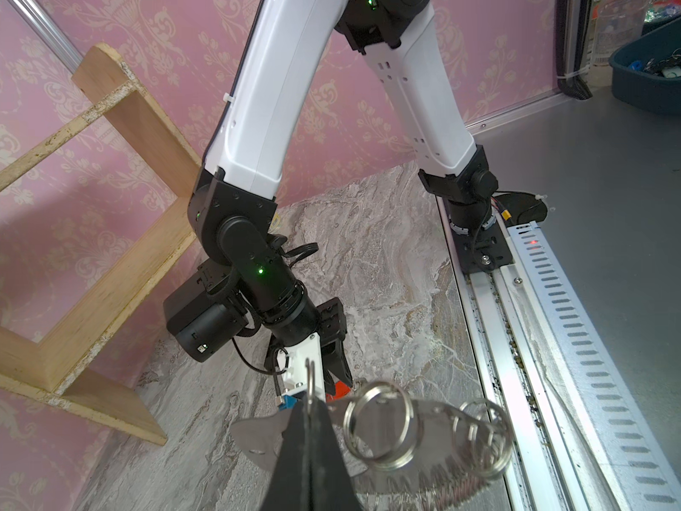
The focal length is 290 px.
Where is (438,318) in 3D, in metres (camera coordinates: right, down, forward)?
(0.143, 0.087, 0.449)

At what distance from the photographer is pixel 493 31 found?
59.3 cm

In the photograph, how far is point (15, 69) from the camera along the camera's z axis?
1.739 feet

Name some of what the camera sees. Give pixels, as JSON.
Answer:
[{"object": "blue tub", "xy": [666, 84]}, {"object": "keyring", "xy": [409, 446]}]

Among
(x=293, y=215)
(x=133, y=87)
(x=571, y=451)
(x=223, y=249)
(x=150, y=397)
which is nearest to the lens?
(x=223, y=249)

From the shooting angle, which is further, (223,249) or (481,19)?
(481,19)

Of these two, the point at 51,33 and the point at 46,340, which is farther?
the point at 51,33

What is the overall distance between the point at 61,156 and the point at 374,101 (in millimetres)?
740

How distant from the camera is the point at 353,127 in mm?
744

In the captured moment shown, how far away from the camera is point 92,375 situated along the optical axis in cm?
51.1

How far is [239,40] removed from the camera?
2.016 ft

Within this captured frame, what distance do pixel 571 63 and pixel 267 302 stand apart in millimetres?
736

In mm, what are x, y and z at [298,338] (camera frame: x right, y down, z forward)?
(-48, 84, 311)

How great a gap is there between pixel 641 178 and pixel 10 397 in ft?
3.518

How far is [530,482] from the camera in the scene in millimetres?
310

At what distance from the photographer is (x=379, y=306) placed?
19.73 inches

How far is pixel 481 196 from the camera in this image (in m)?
0.434

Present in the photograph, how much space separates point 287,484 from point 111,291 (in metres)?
0.570
